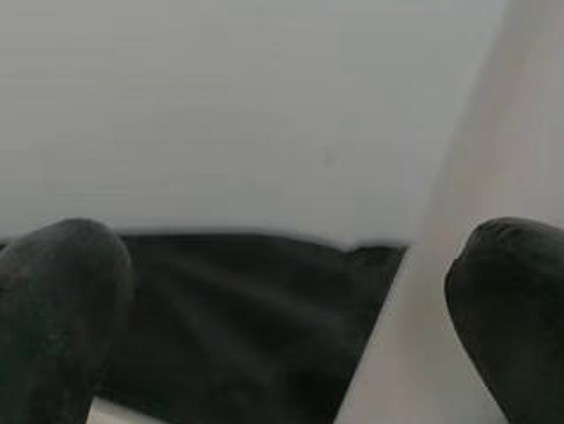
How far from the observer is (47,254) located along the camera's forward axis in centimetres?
7.9

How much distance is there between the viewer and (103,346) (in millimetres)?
83

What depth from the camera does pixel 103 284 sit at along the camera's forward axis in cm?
8.6

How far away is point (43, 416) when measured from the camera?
2.53 inches

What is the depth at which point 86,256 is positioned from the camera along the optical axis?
85 mm

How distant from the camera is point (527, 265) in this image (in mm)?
85

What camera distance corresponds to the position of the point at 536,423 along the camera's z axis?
0.259 feet

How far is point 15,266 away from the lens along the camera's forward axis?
2.94 inches

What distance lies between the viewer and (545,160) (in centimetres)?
10.8
